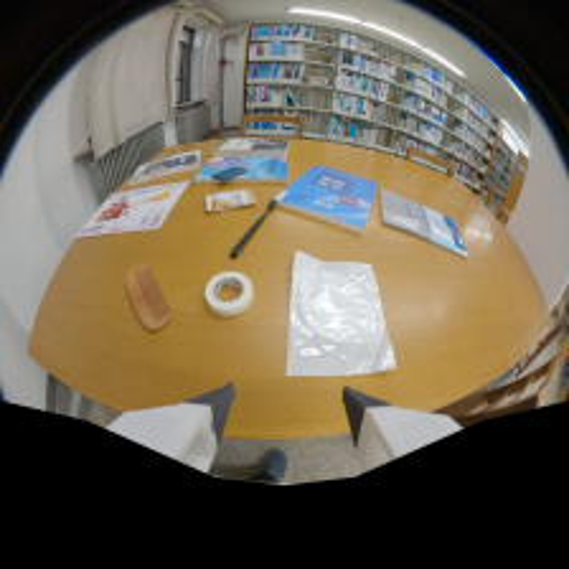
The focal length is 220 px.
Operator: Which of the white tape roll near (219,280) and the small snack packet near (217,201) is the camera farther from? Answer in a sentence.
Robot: Comparing the small snack packet near (217,201) and the white tape roll near (219,280), the more distant object is the small snack packet.
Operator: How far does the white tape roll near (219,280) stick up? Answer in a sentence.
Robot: As it sits, the white tape roll near (219,280) is 1.6 cm tall.
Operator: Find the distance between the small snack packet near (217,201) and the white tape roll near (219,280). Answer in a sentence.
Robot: The distance of the small snack packet near (217,201) from the white tape roll near (219,280) is about 23.4 cm.
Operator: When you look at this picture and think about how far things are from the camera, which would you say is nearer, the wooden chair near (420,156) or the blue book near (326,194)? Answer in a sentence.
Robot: When the wooden chair near (420,156) and the blue book near (326,194) are compared by distance to the camera, the closer is the blue book.
